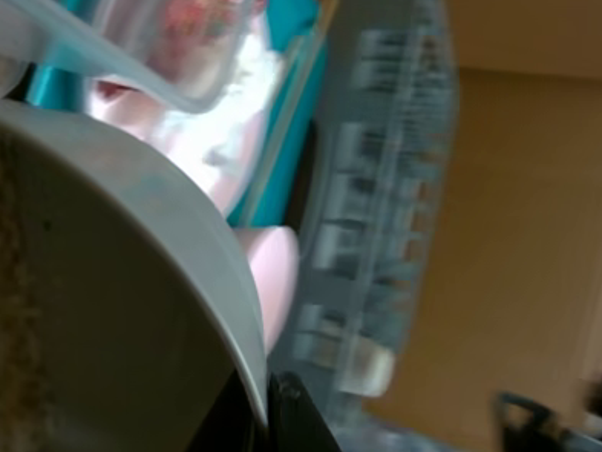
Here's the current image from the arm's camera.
distance from the surface at (322, 403) to the surface at (498, 365):
25 inches
camera depth of the surface at (253, 347):
3 inches
the surface at (595, 319) camera distance:
39 inches
front-most of the surface at (500, 199), the surface at (132, 81):
the surface at (132, 81)
distance from camera to the surface at (498, 365):
41 inches
depth to the surface at (322, 403):
20 inches
